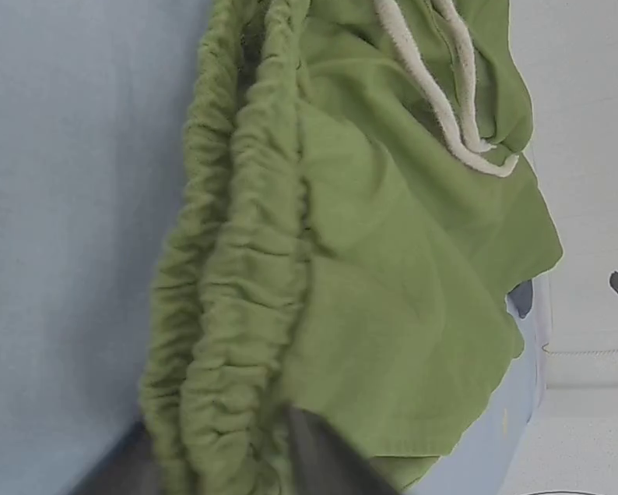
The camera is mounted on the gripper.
Operator: How far is point (68, 455) from me, looking through this camera?
Robot: 0.068 m
Operator: How far is point (561, 272) from me, looking through this camera?
Robot: 0.847 m
Operator: How far is point (590, 47) from me, looking through this camera?
Robot: 0.814 m
Operator: How far is point (42, 132) from me, looking through this camera?
Robot: 0.068 m
Operator: How far is point (591, 203) from me, looking through this camera?
Robot: 0.817 m
Operator: How far is point (582, 408) from me, looking through this camera?
Robot: 0.769 m
Operator: In this image, is point (24, 58) over 0.1 m away from the camera? Return a boolean.
Robot: false
